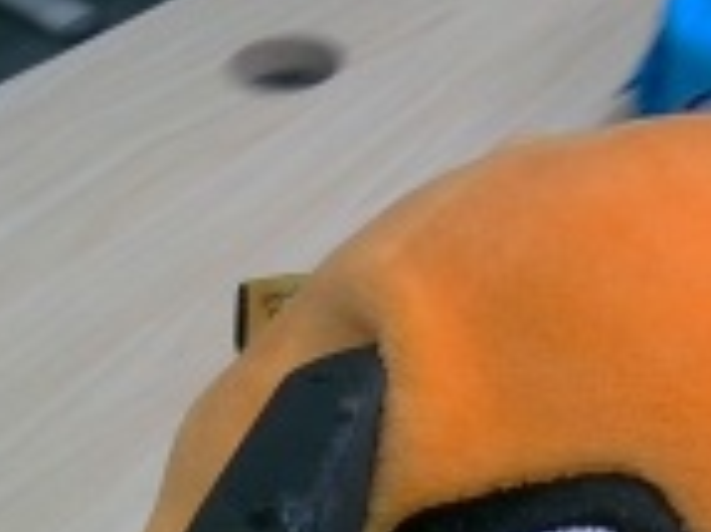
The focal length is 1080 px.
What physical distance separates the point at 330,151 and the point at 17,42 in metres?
1.600

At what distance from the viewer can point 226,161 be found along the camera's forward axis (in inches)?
17.50

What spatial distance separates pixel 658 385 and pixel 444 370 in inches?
0.73

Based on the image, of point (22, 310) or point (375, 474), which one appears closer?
point (375, 474)

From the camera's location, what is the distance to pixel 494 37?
50.8 centimetres

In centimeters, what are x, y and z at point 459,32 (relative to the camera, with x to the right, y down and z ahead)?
(5.1, -10.9, 51.5)

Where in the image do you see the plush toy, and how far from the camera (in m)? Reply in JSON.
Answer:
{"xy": [693, 479], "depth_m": 0.080}

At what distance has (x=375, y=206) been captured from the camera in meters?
0.415

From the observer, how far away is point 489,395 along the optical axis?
0.294 ft

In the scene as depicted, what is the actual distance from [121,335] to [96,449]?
0.049m

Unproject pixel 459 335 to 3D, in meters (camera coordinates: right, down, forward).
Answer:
(0.009, 0.006, 0.094)

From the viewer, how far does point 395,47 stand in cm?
50.8

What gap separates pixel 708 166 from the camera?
0.096m

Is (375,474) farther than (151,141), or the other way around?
(151,141)

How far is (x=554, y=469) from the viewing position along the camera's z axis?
3.32 inches

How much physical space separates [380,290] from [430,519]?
0.91 inches

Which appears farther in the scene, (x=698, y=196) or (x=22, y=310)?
(x=22, y=310)

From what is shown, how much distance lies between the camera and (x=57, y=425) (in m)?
0.345
